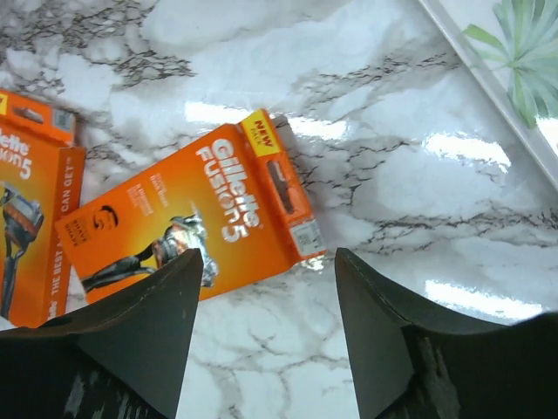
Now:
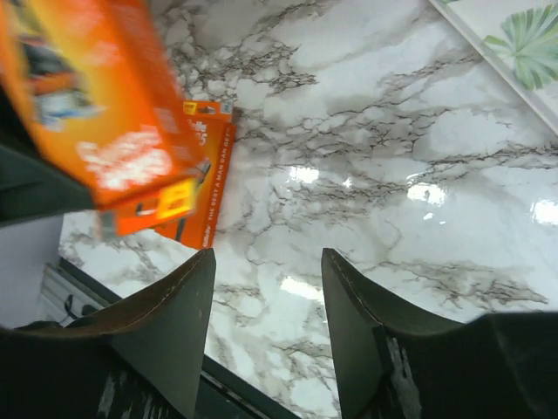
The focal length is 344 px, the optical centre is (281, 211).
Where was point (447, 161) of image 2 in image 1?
[404, 223]
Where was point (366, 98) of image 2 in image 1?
[277, 110]
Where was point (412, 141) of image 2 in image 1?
[351, 189]
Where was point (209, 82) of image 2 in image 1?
[9, 52]
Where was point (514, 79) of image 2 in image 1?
[508, 106]
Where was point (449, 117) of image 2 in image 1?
[406, 155]
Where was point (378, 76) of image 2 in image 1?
[294, 74]
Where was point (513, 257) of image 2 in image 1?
hidden
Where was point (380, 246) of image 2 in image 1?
[310, 335]
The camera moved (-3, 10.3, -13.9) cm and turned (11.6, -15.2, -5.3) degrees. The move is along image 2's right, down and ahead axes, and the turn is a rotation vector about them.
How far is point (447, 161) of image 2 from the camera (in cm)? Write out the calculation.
Same point in image 1: (404, 223)
Lens distortion: small
Corrected for the turn = (404, 223) rotated by (-11.6, 15.2, 5.3) degrees = (522, 320)
Shift in y = 320 - 161 = 159 px
Pixels from centre = 320 - 211 = 109 px
Depth = (focal length * move down - pixels from centre * move ahead) / shift = (344 * 10.3 - 109 * (-13.9)) / 159 = (3543.2 - (-1515.1)) / 159 = 5058.3 / 159 = 31.8 cm
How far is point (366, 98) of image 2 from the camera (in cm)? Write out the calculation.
Same point in image 1: (277, 110)
Lens distortion: small
Corrected for the turn = (277, 110) rotated by (-11.6, 15.2, 5.3) degrees = (375, 185)
Shift in y = 185 - 98 = 87 px
Pixels from centre = 185 - 211 = -26 px
Depth = (focal length * move down - pixels from centre * move ahead) / shift = (344 * 10.3 - (-26) * (-13.9)) / 87 = (3543.2 - 361.4) / 87 = 3181.8 / 87 = 36.6 cm
